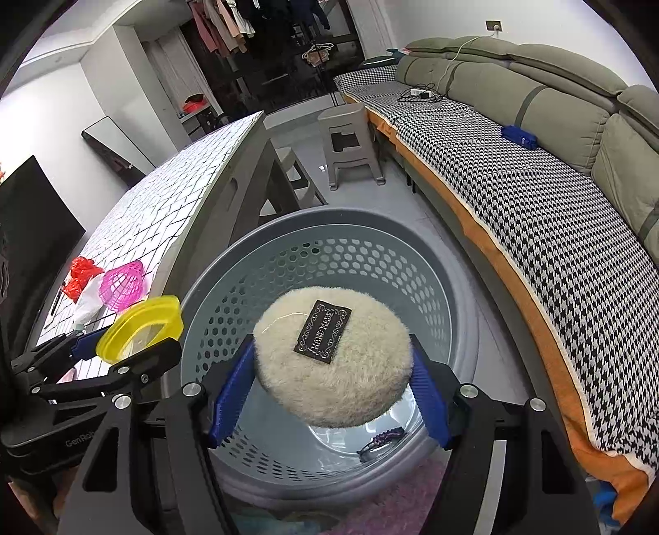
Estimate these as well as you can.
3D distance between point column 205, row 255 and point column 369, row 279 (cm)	22.3
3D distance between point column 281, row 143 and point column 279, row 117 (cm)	78.7
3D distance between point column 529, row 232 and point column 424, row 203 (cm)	91.1
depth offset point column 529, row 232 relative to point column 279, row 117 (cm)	-265.3
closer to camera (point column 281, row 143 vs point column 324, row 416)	point column 324, row 416
